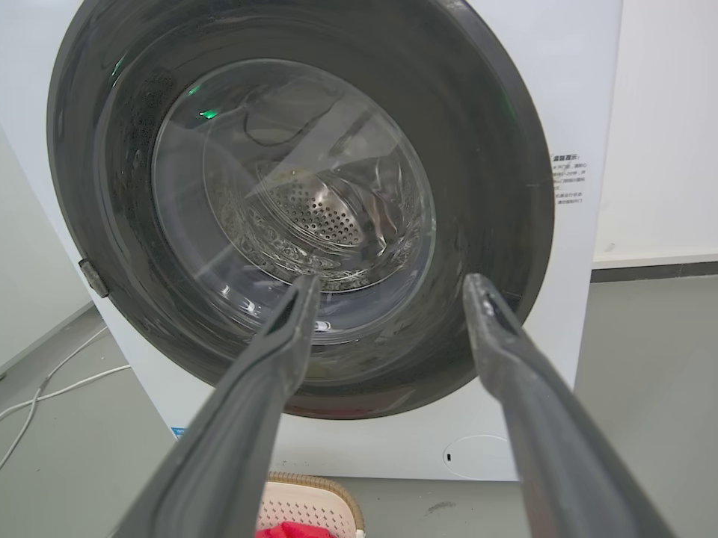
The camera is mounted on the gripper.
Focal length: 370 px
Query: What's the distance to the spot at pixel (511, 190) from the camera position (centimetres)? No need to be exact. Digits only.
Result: 29
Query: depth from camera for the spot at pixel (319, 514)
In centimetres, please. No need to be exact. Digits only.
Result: 50
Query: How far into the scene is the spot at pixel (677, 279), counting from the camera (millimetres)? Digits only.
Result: 862
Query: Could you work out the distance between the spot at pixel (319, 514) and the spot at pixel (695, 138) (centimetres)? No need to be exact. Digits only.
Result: 96
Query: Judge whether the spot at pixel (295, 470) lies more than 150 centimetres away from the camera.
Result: No
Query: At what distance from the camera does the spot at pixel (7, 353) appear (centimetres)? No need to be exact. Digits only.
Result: 109
